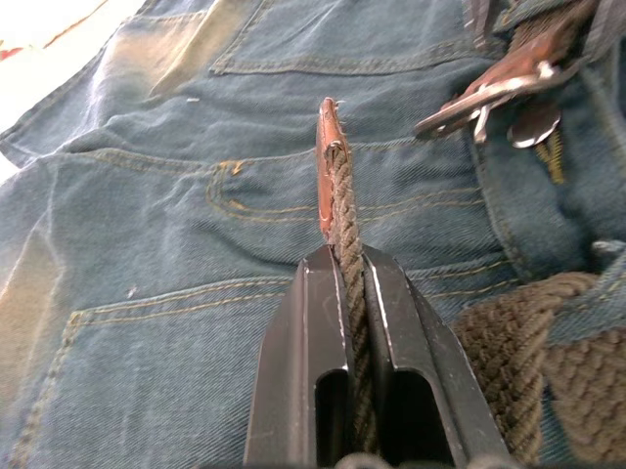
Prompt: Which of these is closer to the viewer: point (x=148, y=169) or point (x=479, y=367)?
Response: point (x=479, y=367)

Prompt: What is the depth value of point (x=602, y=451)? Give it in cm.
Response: 7.9

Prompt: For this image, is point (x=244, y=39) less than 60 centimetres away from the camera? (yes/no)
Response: Yes

